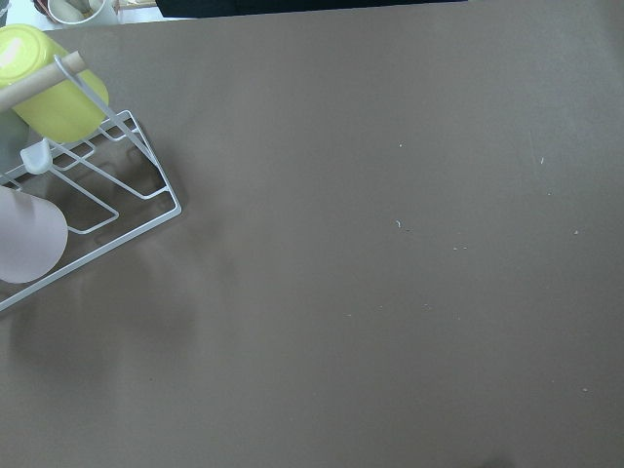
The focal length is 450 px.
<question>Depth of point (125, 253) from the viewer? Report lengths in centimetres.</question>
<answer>47.2 cm</answer>
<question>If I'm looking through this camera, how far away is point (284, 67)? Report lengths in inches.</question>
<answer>20.3 in</answer>
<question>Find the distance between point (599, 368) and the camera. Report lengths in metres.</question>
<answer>0.421 m</answer>
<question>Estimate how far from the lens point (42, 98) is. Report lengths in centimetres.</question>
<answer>36.0 cm</answer>
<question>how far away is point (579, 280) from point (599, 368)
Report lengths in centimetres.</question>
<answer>8.3 cm</answer>
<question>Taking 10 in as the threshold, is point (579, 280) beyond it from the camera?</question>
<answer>yes</answer>
